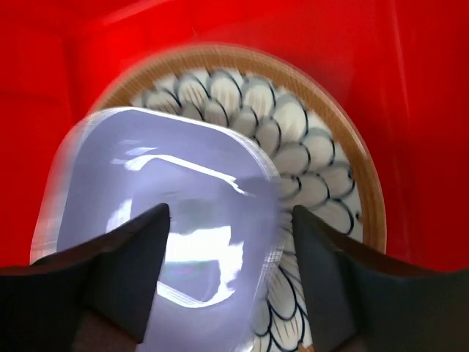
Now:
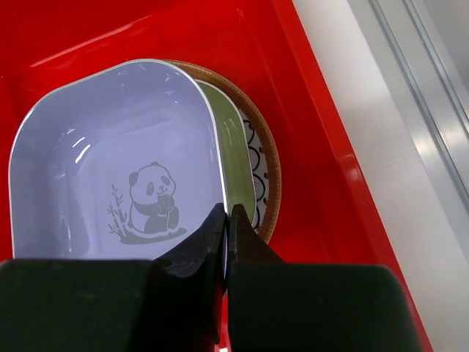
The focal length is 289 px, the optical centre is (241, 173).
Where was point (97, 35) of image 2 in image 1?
out of view
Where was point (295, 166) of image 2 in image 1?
[407, 241]
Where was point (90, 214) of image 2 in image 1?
hidden
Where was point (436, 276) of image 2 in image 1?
out of view
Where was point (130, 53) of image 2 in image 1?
[201, 23]
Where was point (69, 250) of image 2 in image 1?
hidden
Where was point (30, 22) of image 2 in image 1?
out of view
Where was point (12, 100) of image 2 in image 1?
[67, 69]
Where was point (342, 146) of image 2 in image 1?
out of view
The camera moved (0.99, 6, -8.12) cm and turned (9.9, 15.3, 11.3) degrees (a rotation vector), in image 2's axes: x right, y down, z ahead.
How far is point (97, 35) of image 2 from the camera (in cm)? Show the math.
Match in image 1: out of view, so can't triangulate
Depth ~ 27.9 cm
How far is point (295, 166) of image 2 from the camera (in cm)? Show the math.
Match in image 1: (407, 241)
Lens distortion: small
Corrected for the turn = (407, 241) rotated by (-9.9, -15.3, -11.3) degrees = (335, 260)
Parallax in y = 260 - 166 = 94 px
Pixels from centre = 260 - 173 = 87 px
Depth = (focal length * move down - pixels from centre * move ahead) / parallax = (289 * 6 - 87 * (-8.12)) / 94 = (1734 - (-706.44)) / 94 = 2440.44 / 94 = 26.0 cm
